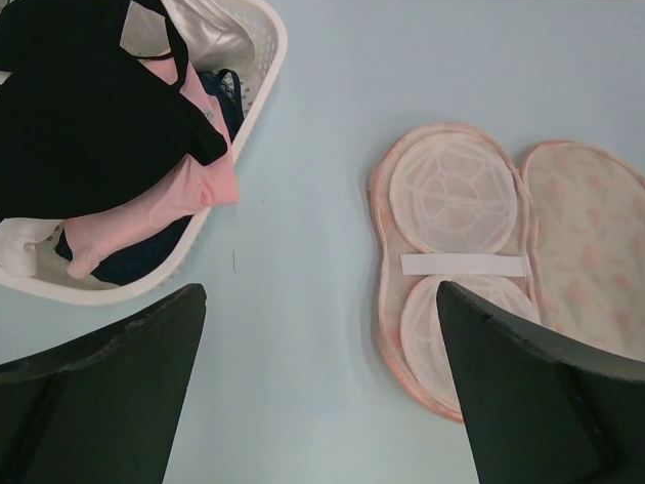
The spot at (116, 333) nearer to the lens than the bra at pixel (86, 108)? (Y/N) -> Y
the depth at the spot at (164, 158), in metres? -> about 0.30 metres
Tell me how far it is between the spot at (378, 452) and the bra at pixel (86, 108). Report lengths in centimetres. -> about 37 centimetres
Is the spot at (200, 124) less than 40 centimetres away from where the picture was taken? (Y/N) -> Y
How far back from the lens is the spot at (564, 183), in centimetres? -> about 46 centimetres
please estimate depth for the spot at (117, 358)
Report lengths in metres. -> about 0.09 metres
